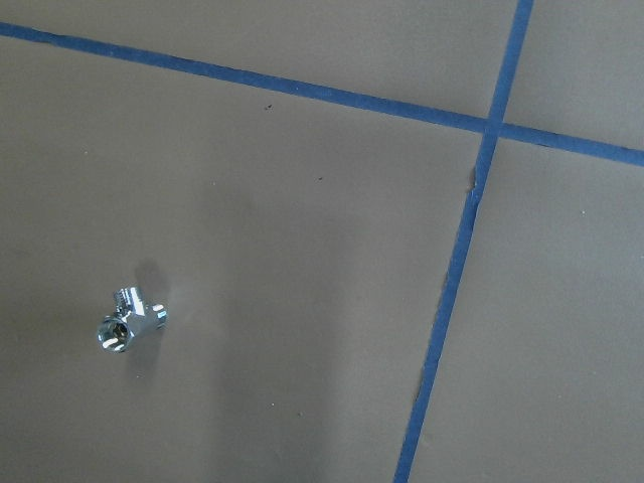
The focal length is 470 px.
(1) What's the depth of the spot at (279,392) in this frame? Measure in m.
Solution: about 0.354 m
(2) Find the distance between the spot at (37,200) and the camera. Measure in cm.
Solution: about 36.9 cm
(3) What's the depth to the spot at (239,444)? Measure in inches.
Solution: about 14.2 in
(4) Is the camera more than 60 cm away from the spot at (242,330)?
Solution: no
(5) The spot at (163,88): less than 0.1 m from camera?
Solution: no
